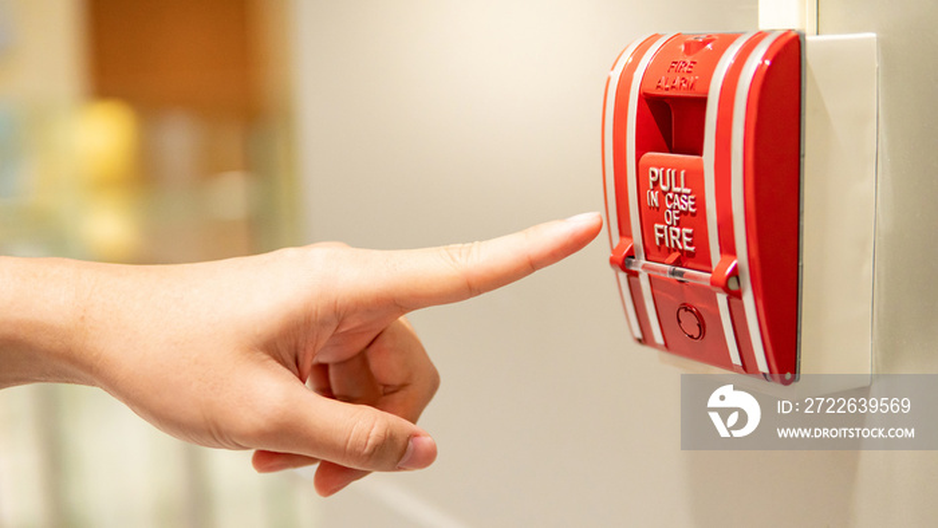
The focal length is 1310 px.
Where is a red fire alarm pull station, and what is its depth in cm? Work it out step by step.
Position in the image: (708, 194)
Endpoints: (697, 36), (721, 366)
Apparent size = √((721 − 697)² + (366 − 36)²) = 331 px
Physical size ≈ 11.8 cm
Depth = focal length × physical size / apparent size = 1310 × 11.8 / 331 = 46.7 cm
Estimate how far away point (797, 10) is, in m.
0.481
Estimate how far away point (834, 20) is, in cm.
47.7
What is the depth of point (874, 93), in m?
0.469
